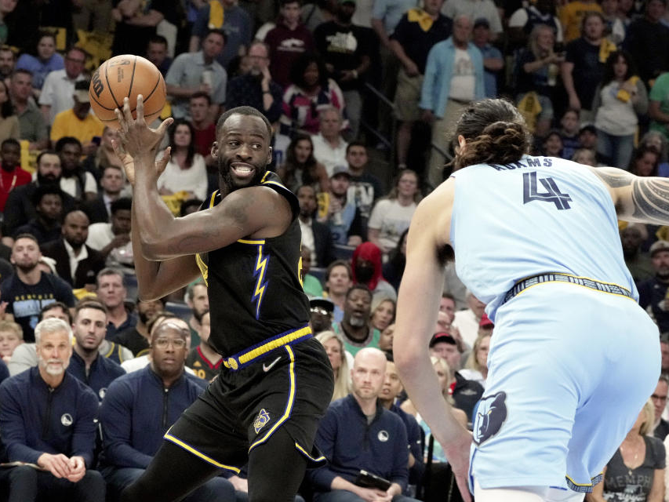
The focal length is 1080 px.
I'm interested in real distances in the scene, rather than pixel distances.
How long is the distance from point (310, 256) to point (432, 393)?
7873mm

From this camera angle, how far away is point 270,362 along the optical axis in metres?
4.48

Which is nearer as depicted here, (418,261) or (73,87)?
(418,261)

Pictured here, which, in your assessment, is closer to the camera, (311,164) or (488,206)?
(488,206)

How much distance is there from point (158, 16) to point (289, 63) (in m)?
1.82

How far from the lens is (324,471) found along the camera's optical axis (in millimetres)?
7945

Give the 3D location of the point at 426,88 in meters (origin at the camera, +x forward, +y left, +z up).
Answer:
(14.19, -1.21, 2.14)

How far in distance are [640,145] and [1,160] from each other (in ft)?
28.0

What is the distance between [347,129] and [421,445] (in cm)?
641

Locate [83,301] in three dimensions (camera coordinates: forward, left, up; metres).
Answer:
(8.66, 2.01, -0.41)

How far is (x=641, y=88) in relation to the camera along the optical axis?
1550 cm

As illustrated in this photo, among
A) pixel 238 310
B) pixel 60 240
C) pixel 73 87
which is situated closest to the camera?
pixel 238 310

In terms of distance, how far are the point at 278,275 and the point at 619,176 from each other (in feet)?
4.89

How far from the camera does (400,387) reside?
29.0 ft

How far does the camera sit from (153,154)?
428cm

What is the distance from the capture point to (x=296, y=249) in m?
4.64

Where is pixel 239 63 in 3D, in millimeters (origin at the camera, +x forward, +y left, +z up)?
(13637, 1199, 2363)

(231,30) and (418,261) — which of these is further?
(231,30)

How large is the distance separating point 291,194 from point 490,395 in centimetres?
155

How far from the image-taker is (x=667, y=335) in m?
12.1

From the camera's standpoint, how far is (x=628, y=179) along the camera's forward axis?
148 inches

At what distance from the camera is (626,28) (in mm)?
16796

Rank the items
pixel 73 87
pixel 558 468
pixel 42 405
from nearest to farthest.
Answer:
pixel 558 468, pixel 42 405, pixel 73 87
